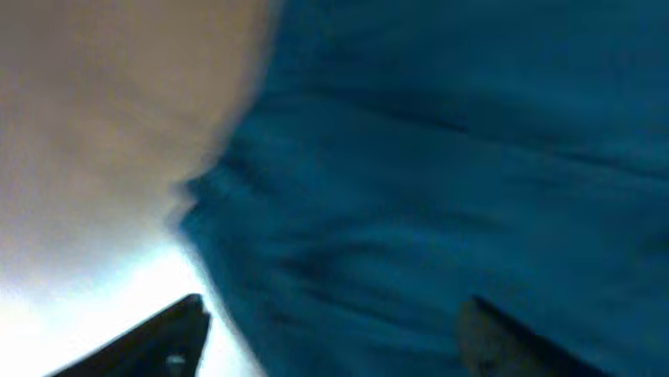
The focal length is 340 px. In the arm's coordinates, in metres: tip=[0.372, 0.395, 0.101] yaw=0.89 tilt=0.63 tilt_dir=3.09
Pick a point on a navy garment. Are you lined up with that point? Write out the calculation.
Navy garment: pixel (440, 172)
Spot straight below the gripper: (407, 260)
Gap right in the picture ≈ 0.018 m
Gap up in the picture ≈ 0.051 m
Picture right, in the arm's axes = (cos(yaw), sin(yaw)) = (cos(0.89), sin(0.89)) = (0.629, 0.777)
Picture up, in the arm's axes = (-sin(yaw), cos(yaw)) = (-0.777, 0.629)
Move = gap right × picture right + gap up × picture up = 0.018 × (0.629, 0.777) + 0.051 × (-0.777, 0.629) = (-0.028, 0.046) m
Goal = tip + move = (0.372, 0.395) + (-0.028, 0.046) = (0.344, 0.441) m
Distance to move = √((-0.028)² + 0.046²) = 0.054 m
Lined up (within 0.02 m)? 0.054 ≥ 0.02, so no
